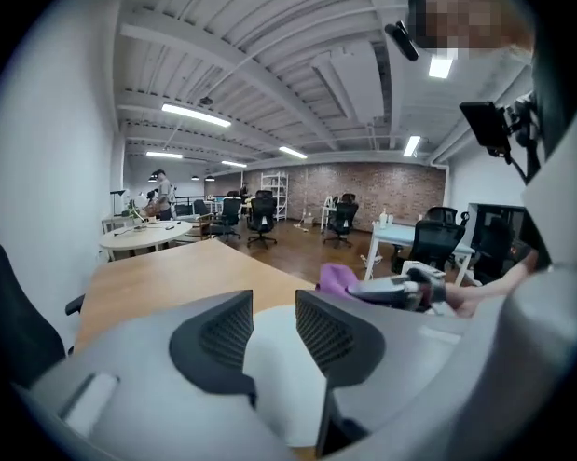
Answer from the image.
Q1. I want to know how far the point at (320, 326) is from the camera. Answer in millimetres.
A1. 84mm.

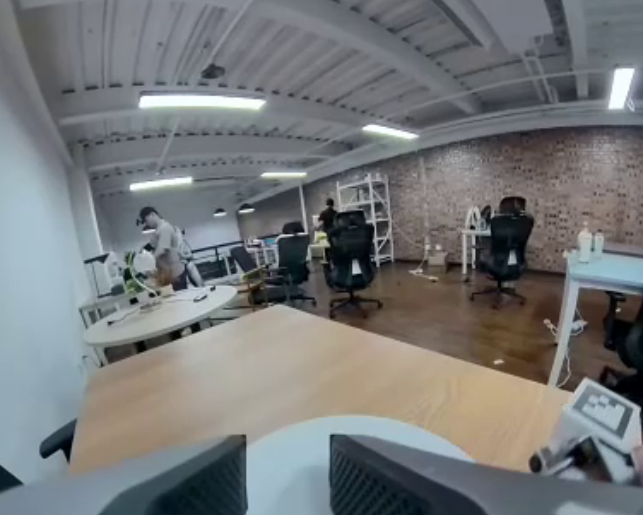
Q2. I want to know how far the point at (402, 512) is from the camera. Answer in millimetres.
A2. 50mm.

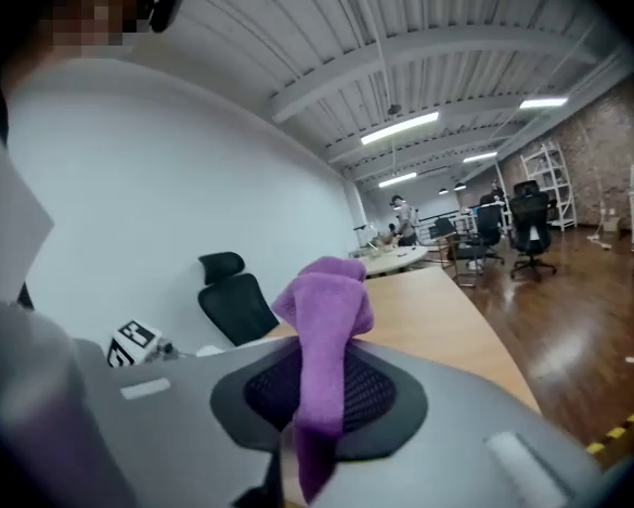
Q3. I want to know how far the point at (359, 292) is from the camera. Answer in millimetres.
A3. 97mm.

